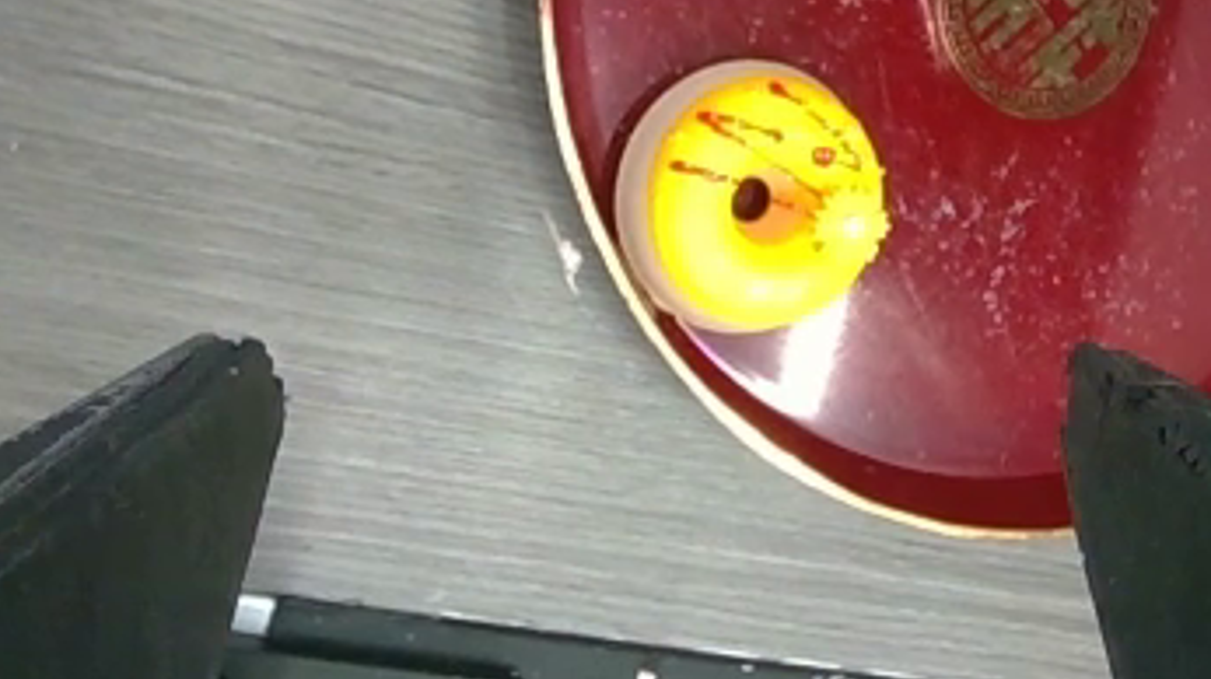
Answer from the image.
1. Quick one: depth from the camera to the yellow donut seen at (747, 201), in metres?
0.363m.
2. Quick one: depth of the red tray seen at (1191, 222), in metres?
0.412m.
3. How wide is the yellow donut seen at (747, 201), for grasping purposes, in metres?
0.066m.
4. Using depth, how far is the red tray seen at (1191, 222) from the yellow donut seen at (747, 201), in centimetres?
14.4cm.
